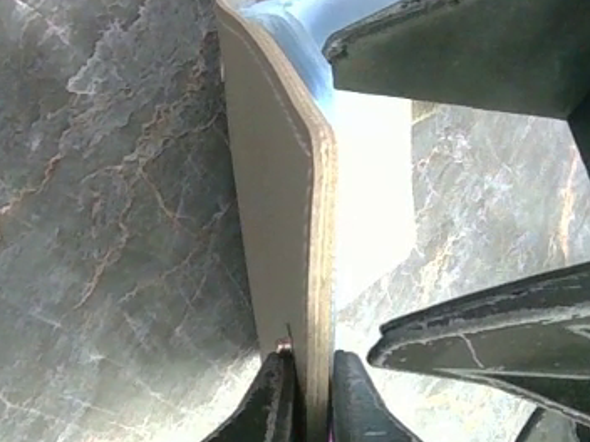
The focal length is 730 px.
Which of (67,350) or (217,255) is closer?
(67,350)

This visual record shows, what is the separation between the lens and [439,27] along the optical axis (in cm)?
17.0

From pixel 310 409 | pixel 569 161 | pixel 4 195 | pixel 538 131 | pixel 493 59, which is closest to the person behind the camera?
pixel 310 409

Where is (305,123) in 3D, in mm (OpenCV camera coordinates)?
(2, -14, 107)

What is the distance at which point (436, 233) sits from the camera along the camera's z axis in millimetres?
270

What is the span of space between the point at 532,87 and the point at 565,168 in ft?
0.526

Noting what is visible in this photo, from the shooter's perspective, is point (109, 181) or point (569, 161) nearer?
point (109, 181)

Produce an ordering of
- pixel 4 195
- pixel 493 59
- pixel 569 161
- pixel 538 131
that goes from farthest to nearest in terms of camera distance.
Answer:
pixel 569 161 → pixel 538 131 → pixel 493 59 → pixel 4 195

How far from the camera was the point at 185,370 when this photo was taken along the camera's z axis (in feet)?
0.638

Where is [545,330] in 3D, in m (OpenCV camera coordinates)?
(0.045, 0.020, 0.128)

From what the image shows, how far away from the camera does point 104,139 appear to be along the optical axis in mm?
171

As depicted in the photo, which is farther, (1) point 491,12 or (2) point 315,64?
(2) point 315,64

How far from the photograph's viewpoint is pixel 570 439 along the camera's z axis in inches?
14.97

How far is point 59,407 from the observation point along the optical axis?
0.170m

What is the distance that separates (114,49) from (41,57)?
1.8cm

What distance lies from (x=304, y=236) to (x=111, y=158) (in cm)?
7.7

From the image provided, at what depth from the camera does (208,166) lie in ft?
0.632

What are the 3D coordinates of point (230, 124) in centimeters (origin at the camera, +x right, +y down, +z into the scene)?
(-1.6, -2.3, 18.2)

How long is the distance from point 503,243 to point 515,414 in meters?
0.087

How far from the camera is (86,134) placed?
0.168 metres

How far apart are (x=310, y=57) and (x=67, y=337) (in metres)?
0.093

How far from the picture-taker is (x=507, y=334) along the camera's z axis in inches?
5.03

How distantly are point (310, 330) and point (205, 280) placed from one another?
8.5 centimetres
